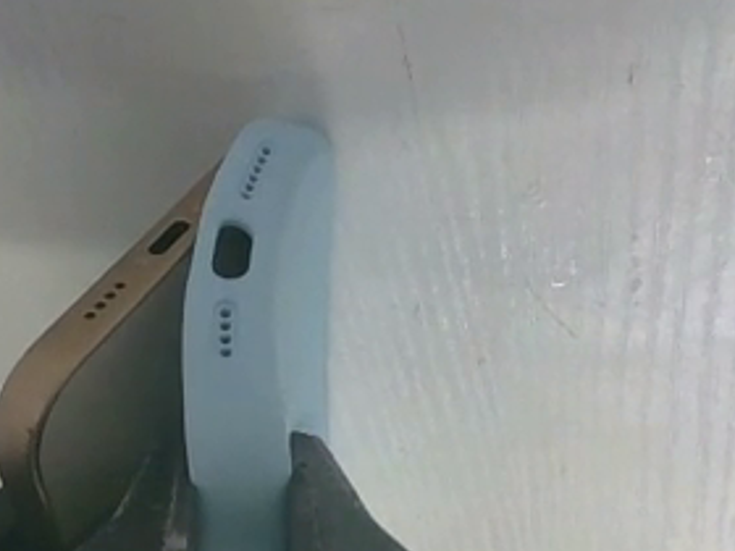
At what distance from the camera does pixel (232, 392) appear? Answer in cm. 12.5
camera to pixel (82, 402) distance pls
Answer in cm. 14.1
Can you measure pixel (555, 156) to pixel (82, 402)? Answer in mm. 85
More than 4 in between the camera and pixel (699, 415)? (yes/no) yes
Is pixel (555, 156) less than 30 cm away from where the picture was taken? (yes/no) yes
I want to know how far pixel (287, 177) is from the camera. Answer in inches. 6.2
